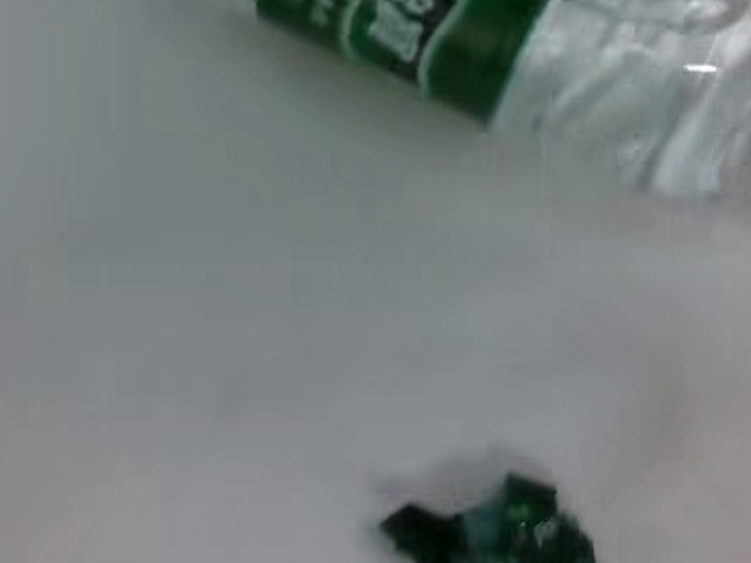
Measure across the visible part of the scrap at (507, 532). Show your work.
Real size ≈ 4.0 cm
Edge pixels: (381, 532), (584, 532)
Size in the image = 584 - 381 = 203 px
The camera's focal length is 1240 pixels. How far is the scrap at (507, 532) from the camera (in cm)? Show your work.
Depth = focal length * real size / size in the image = 1240 * 4.0 / 203 = 24.4 cm
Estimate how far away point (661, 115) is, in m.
0.233
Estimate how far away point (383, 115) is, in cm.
27.8
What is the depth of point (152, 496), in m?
0.253
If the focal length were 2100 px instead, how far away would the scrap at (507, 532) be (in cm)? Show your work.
Depth = focal length * real size / size in the image = 2100 * 4.0 / 203 = 41.4 cm
